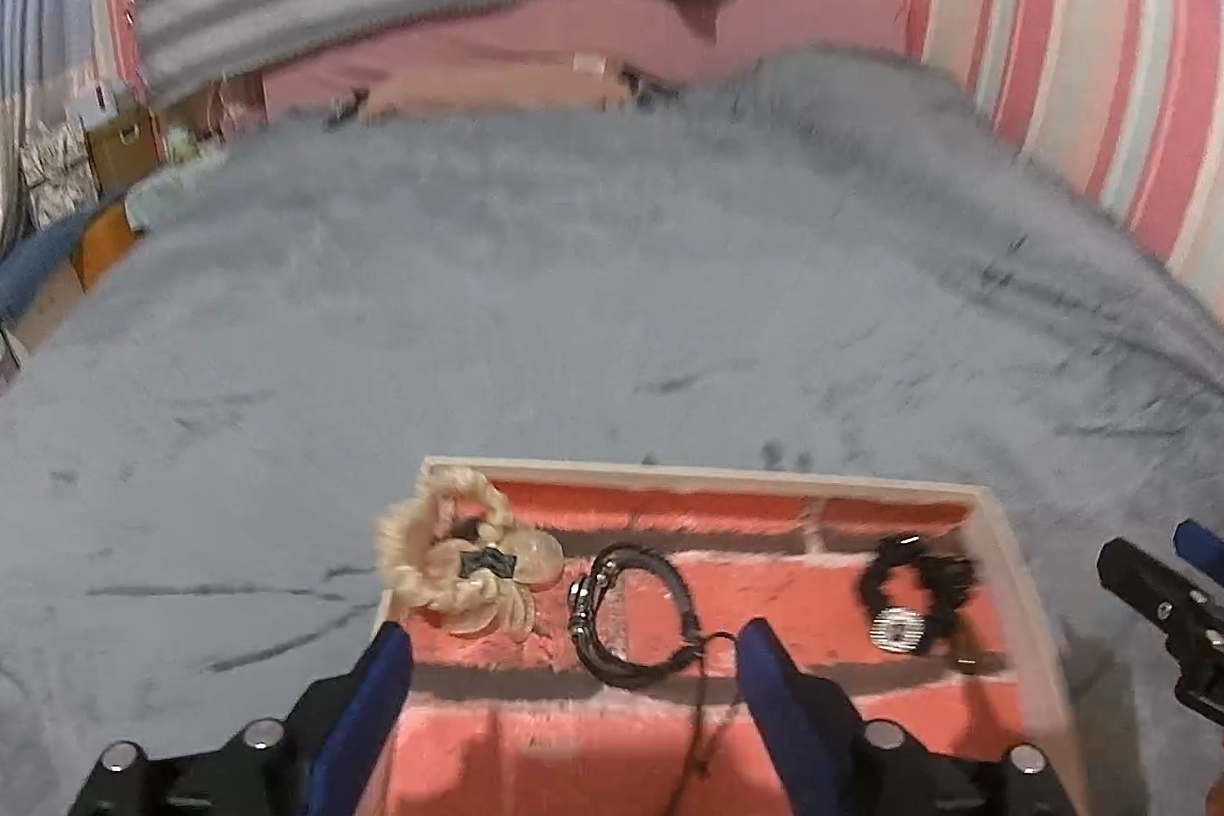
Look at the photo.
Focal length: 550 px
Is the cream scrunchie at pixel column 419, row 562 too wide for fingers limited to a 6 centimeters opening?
yes

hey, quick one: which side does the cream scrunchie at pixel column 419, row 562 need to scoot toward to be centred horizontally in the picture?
right

